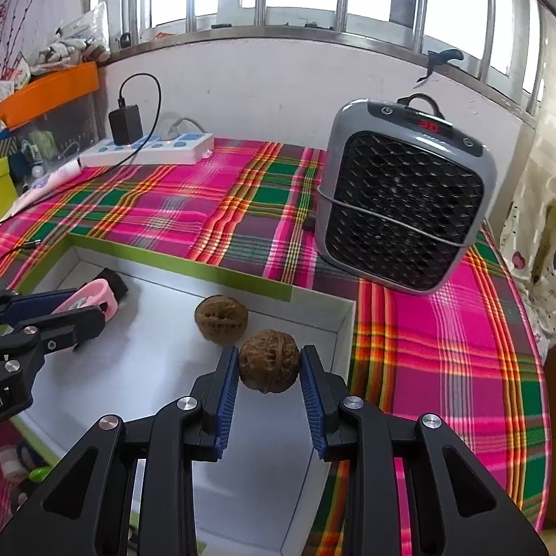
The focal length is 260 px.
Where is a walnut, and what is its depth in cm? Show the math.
Pixel: (269, 358)
Endpoints: (269, 329), (269, 391)
Size in pixels = 391 - 329 = 62 px
Actual size: about 2.8 cm
Distance = focal length * actual size / size in pixels = 260 * 2.8 / 62 = 11.7 cm
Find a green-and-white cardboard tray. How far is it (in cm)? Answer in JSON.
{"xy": [257, 501], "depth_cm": 10.1}
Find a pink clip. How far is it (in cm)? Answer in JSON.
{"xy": [96, 292], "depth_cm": 13.1}
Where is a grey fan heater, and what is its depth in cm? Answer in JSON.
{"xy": [407, 190], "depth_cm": 13.2}
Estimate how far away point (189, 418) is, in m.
0.07
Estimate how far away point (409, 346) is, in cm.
16.2
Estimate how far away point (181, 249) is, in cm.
21.6
